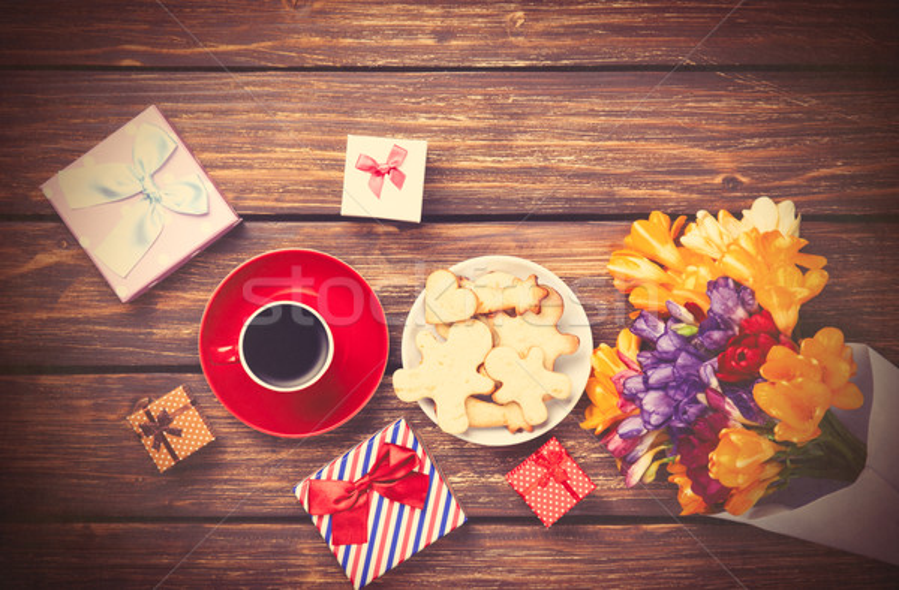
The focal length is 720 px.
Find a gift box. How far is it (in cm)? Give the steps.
Pixel: (140, 204)
Opposite edges: (96, 146), (183, 262)
Size in pixels = √((183 − 96)² + (262 − 146)²) = 145 px
Actual size ≈ 12.0 cm
Depth = focal length × actual size ÷ size in pixels = 720 × 12.0 ÷ 145 = 59.6 cm
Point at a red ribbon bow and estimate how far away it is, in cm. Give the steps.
Pixel: (358, 491)
Opposite edges: (316, 515), (420, 461)
Size in pixels = √((420 − 316)² + (515 − 461)²) = 117 px
Actual size ≈ 9.3 cm
Depth = focal length × actual size ÷ size in pixels = 720 × 9.3 ÷ 117 = 57.2 cm
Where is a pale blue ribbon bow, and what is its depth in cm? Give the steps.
Pixel: (131, 184)
Opposite edges: (90, 249), (177, 143)
Size in pixels = √((177 − 90)² + (249 − 143)²) = 137 px
Actual size ≈ 11.4 cm
Depth = focal length × actual size ÷ size in pixels = 720 × 11.4 ÷ 137 = 59.9 cm
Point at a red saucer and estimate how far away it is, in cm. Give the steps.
Pixel: (339, 315)
Opposite edges: (268, 252), (327, 430)
Size in pixels = √((327 − 268)² + (430 − 252)²) = 188 px
Actual size ≈ 14.5 cm
Depth = focal length × actual size ÷ size in pixels = 720 × 14.5 ÷ 188 = 55.5 cm
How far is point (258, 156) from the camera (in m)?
0.607
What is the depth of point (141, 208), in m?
0.592
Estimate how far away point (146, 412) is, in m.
0.588
